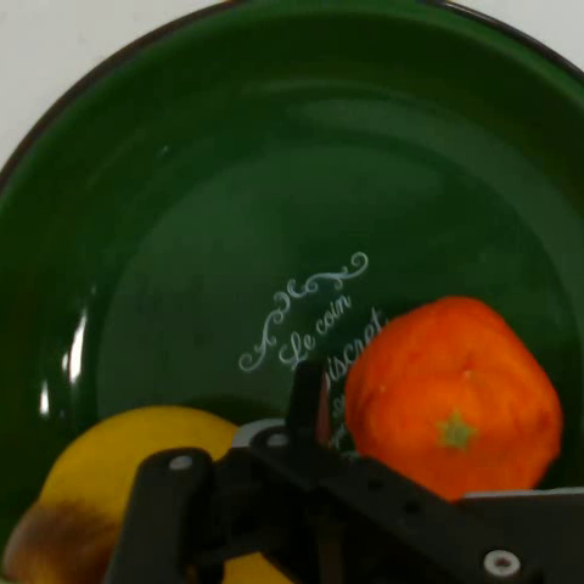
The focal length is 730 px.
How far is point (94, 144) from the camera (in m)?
0.229
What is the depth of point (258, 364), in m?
0.238
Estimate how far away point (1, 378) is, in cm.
22.5
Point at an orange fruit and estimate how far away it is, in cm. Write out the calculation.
Location: (454, 394)
Opposite edges: (371, 340), (546, 469)
Apparent span = √((546 - 371)² + (469 - 340)²) = 217 px
Actual span ≈ 5.5 cm
Distance from the camera = focal length · actual span / apparent span = 730 · 5.5 / 217 = 18.5 cm
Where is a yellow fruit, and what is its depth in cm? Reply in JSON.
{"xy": [112, 476], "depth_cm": 17.2}
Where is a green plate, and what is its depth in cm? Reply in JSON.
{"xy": [222, 157], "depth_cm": 24.0}
